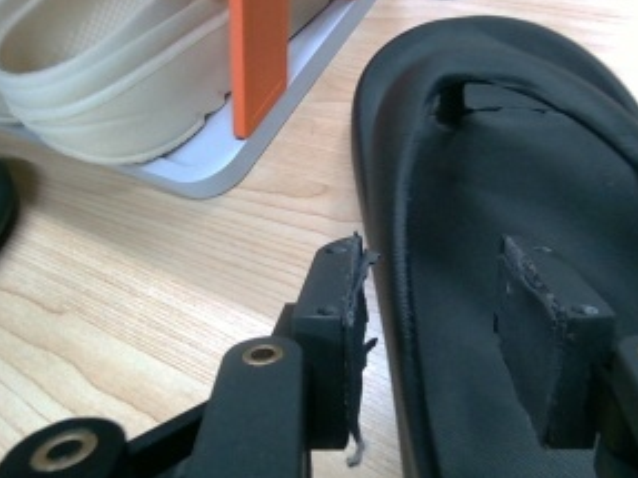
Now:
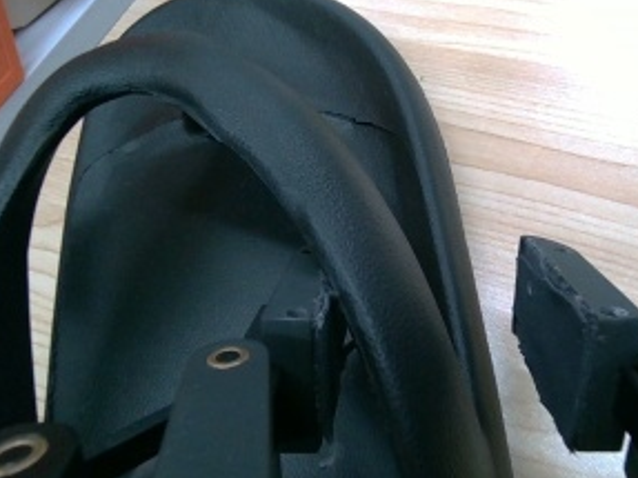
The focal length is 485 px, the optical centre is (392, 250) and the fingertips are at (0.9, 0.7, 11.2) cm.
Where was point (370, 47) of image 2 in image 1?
[585, 59]
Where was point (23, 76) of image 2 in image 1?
[286, 85]
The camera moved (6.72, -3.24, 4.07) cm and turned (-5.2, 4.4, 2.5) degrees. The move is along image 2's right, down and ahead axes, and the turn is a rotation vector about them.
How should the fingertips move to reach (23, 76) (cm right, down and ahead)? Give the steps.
In image 1: (286, 85)
Lens distortion: small
Without the rotation = (286, 85) rotated by (5.2, -4.4, -2.5) degrees = (233, 36)
Disparity in x = 233 - 23 = 210 px
Pixels from centre = 233 - 392 = -159 px
Depth = (focal length * move right - pixels from centre * move ahead) / disparity = (485 * 6.72 - (-159) * 4.07) / 210 = (3259.2 - (-647.13)) / 210 = 3906.33 / 210 = 18.6 cm
Right of the camera ~ -14.3 cm
Down from the camera ~ -6.8 cm
From the fingertips = (right, down, depth) - fingertips = (-14.3, -6.8, 18.6) - (0.9, 0.7, 11.2) = (-15.2, -7.5, 7.4) cm
Between the fingers? no
